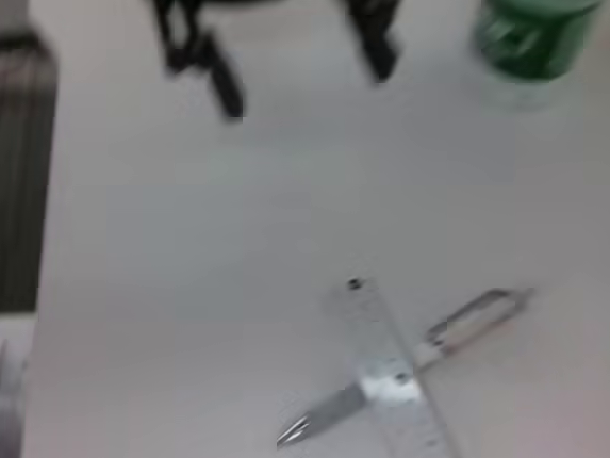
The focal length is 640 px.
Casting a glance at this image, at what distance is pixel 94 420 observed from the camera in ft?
1.02

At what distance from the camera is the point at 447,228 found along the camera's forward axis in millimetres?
359

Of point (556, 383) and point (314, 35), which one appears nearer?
point (556, 383)

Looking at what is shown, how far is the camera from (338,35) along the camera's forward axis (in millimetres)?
441

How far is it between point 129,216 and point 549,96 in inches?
10.48

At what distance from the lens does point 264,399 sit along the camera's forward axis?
31.4cm

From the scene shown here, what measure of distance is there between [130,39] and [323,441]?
295 millimetres

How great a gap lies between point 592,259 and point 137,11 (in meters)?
0.34

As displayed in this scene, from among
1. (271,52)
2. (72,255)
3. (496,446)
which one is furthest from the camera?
(271,52)

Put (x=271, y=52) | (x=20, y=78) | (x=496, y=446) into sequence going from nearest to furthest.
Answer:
(x=496, y=446) < (x=271, y=52) < (x=20, y=78)

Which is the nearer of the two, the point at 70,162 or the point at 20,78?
the point at 70,162

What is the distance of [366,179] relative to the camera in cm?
37.8

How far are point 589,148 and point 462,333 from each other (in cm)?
15.1

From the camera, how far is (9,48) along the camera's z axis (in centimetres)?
129.2

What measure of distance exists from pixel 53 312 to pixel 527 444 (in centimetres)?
24.4

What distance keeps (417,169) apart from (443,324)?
101 millimetres

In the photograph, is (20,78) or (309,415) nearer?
(309,415)

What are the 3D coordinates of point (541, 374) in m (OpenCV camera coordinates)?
(0.116, 0.071, 0.315)

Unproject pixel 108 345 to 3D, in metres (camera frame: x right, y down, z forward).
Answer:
(-0.099, 0.059, 0.329)

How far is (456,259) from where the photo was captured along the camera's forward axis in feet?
1.14

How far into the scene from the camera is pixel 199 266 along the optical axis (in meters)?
0.35

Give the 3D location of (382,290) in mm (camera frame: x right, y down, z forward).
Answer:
(41, 33, 340)

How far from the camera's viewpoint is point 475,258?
34.9 centimetres
